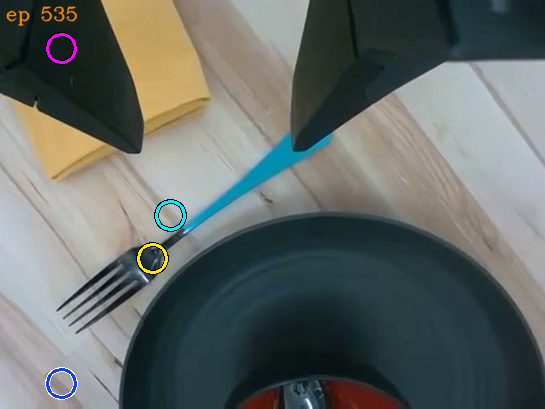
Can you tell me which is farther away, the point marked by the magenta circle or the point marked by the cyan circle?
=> The point marked by the cyan circle
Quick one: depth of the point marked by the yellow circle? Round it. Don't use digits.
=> Twenty-four centimetres
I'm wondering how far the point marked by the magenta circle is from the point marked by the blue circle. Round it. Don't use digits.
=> Twenty-seven centimetres
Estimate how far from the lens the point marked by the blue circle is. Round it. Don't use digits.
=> Twenty-five centimetres
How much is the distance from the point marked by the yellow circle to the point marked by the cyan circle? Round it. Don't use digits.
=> Three centimetres
